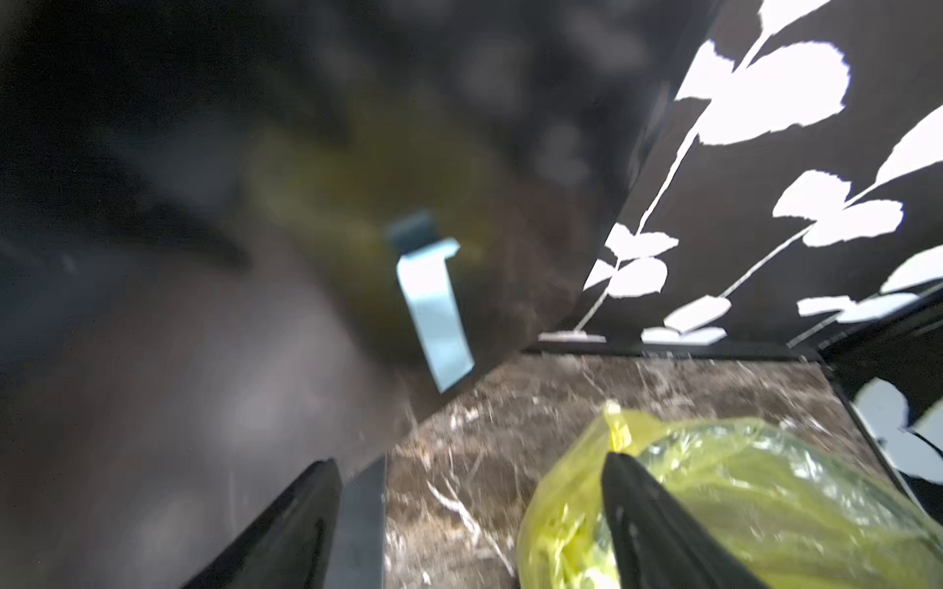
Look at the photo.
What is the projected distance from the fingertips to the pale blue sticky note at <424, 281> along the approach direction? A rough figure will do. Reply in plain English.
Projected onto the approach axis, the distance from the fingertips to the pale blue sticky note at <424, 281> comes to 6 cm.

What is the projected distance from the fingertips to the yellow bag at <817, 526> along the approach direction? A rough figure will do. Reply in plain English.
Projected onto the approach axis, the distance from the fingertips to the yellow bag at <817, 526> comes to 7 cm.

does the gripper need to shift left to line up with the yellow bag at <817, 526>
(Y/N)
N

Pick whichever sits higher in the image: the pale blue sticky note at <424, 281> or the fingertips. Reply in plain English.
In the image, the pale blue sticky note at <424, 281> appears higher than the fingertips.

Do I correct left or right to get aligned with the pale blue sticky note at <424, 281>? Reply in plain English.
The lateral correction needed for the pale blue sticky note at <424, 281> is to the left.

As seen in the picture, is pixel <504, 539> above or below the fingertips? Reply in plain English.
In the picture, pixel <504, 539> is below the fingertips.

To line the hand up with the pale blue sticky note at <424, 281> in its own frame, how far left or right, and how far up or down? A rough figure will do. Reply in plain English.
To center the pale blue sticky note at <424, 281> on the tool axis, the gripper moves 2 cm left and 3 cm up.

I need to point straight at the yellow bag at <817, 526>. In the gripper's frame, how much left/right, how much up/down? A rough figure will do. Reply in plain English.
Aligning the claw with the yellow bag at <817, 526> in the end effector's frame takes 23 cm right and 14 cm down.

